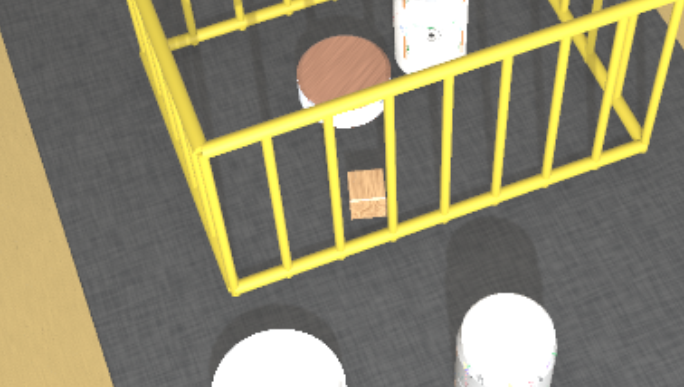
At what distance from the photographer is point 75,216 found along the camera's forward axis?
3.895ft

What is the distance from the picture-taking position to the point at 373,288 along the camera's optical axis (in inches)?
44.71

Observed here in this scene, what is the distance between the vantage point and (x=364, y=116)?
1.209 m

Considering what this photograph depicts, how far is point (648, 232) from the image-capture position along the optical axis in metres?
1.152

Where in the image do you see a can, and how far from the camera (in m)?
(429, 6), 1.151 m

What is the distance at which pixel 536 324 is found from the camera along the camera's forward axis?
1002 mm

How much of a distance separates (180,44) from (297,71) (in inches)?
4.97

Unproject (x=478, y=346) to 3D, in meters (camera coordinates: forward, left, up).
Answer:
(0.995, -0.100, -0.112)

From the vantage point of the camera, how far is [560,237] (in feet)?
3.782

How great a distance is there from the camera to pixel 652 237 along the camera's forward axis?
114.9 cm

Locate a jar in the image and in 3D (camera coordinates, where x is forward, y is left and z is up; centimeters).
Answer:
[505, 360], at (98.8, -11.9, -12.2)

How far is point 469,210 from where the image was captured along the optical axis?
1160 millimetres

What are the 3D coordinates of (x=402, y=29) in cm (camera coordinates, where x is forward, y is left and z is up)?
(119.7, -5.4, 14.5)
